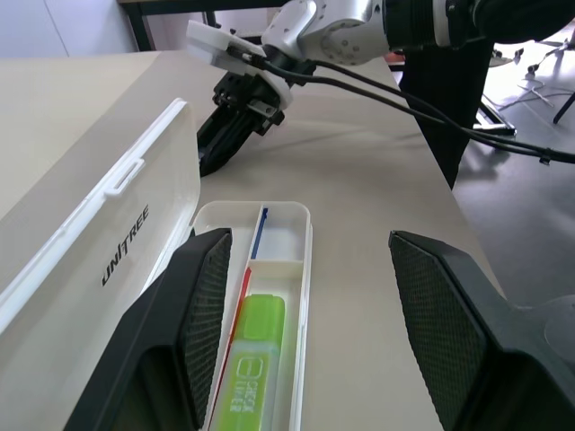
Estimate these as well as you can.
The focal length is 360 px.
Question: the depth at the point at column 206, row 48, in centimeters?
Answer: approximately 27.9 cm

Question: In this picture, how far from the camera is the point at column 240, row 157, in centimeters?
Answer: approximately 34.2 cm

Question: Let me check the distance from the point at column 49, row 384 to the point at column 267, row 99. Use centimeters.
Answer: approximately 26.3 cm

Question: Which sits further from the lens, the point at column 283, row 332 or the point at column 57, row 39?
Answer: the point at column 57, row 39

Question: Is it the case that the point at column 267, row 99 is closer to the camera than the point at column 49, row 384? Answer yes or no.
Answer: no

